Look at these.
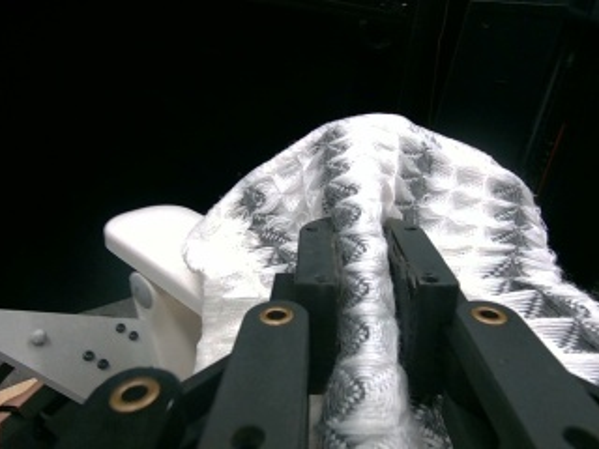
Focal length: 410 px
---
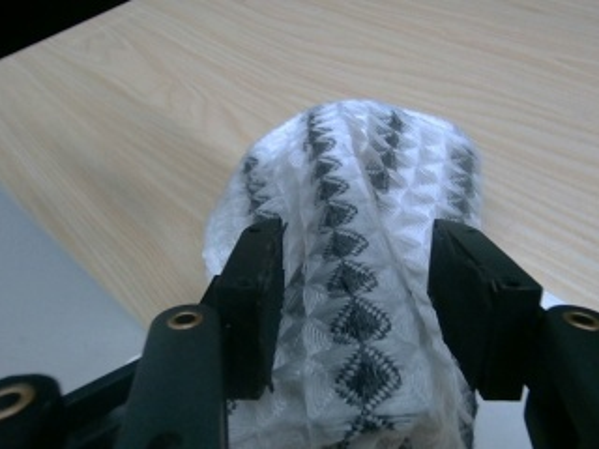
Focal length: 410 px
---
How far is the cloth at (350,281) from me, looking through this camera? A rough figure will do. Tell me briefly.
Around 9 centimeters.
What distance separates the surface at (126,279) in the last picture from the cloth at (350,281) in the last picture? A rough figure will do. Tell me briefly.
Approximately 14 centimeters.
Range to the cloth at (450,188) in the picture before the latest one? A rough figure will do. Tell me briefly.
Depth: 14 centimeters.
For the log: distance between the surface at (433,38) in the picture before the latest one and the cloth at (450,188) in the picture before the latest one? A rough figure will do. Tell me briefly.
Looks like 164 centimeters.
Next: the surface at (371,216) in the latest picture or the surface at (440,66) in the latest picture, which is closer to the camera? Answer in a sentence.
It looks like the surface at (371,216) in the latest picture is nearer.
